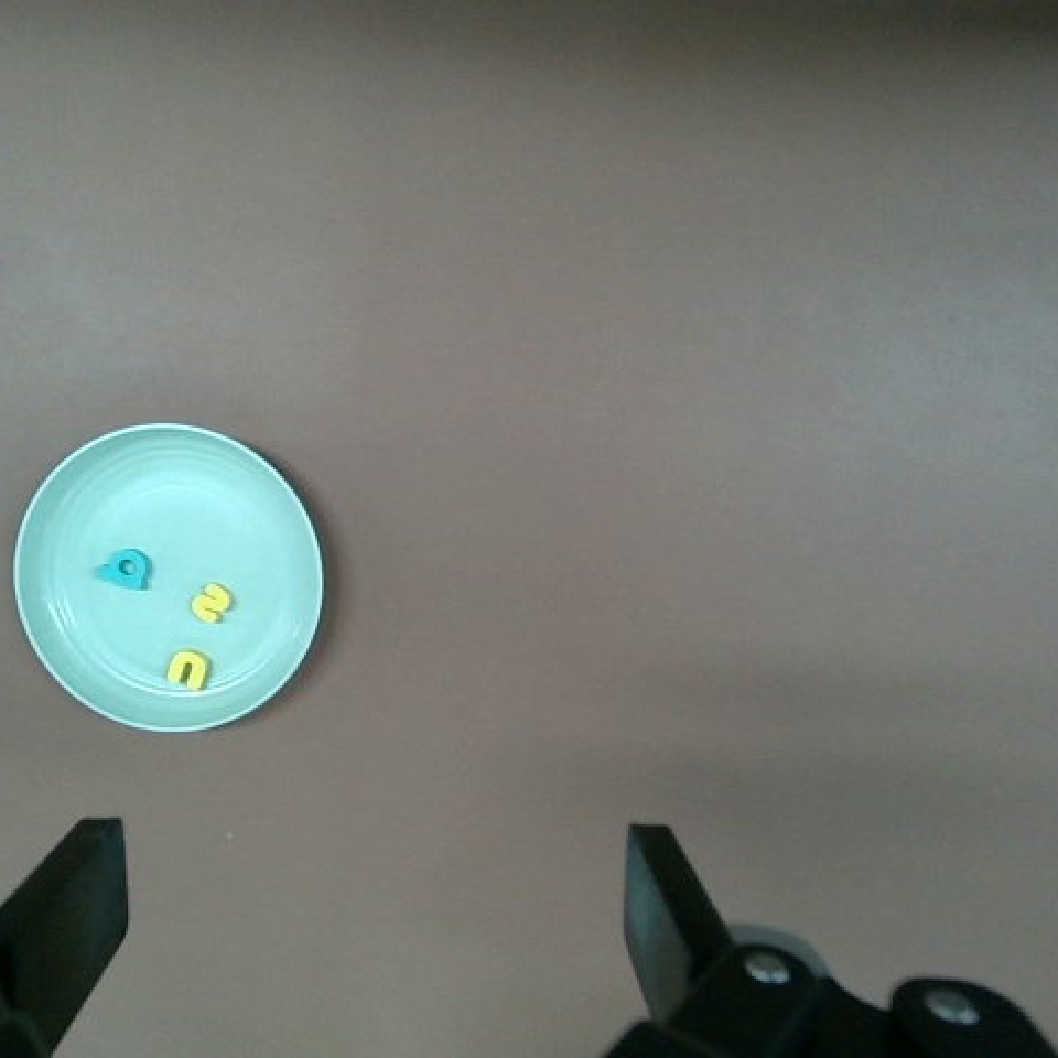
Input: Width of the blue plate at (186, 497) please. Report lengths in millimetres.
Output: about 198 millimetres
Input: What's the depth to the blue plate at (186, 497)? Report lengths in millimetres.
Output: about 557 millimetres
